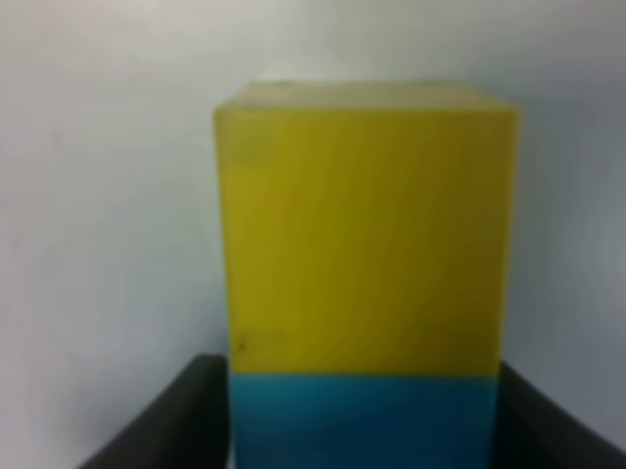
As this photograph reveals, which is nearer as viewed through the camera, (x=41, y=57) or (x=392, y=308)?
(x=392, y=308)

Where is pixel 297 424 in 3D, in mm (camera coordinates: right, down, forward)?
(-3, 31, 99)

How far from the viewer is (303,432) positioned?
0.325 ft

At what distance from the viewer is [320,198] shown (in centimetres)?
8.6

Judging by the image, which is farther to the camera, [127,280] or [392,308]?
[127,280]

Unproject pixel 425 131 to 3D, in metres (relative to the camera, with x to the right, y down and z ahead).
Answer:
(0.015, -0.014, 0.082)

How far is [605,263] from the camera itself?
0.424ft

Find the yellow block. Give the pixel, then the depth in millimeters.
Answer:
(367, 225), 87 millimeters

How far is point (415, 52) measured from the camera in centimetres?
11.6

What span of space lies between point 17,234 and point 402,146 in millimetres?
86

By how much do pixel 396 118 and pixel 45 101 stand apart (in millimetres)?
74

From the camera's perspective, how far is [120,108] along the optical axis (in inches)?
4.63

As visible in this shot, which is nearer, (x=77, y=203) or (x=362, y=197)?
(x=362, y=197)

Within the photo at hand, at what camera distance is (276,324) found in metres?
0.093

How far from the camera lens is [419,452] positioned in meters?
0.101

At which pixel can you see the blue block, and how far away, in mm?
(367, 420), 99 mm

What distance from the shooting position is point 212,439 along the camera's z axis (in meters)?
0.105

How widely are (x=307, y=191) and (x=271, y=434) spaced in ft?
0.138
